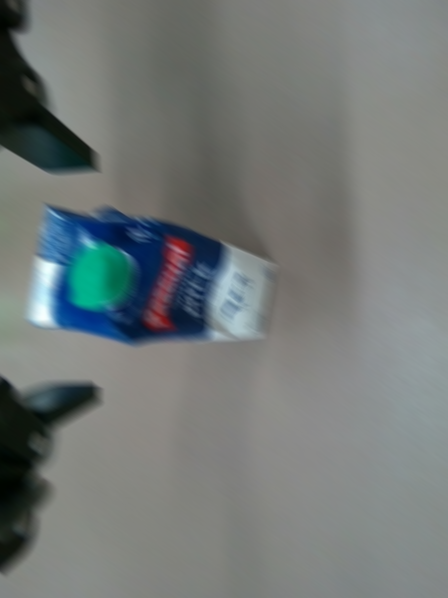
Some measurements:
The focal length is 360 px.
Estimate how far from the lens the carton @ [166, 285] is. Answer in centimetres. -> 21.1 centimetres.
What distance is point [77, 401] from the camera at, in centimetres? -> 13.0 centimetres.
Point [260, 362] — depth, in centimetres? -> 36.4 centimetres.
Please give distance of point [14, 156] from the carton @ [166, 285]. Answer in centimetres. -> 44.8 centimetres.
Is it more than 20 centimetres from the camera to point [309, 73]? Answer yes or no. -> Yes.
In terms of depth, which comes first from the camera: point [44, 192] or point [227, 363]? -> Point [227, 363].
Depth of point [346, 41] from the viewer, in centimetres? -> 33.1 centimetres.
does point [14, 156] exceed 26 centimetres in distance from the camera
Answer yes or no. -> Yes.
